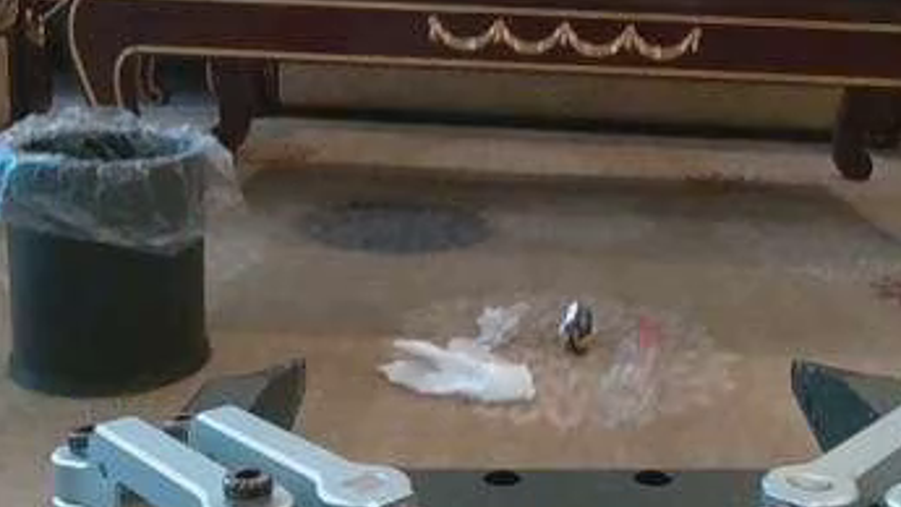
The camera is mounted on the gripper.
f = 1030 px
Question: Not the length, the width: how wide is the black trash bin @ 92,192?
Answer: 20.4 cm wide.

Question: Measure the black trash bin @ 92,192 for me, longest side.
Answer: I'd put the black trash bin @ 92,192 at 34.5 cm.

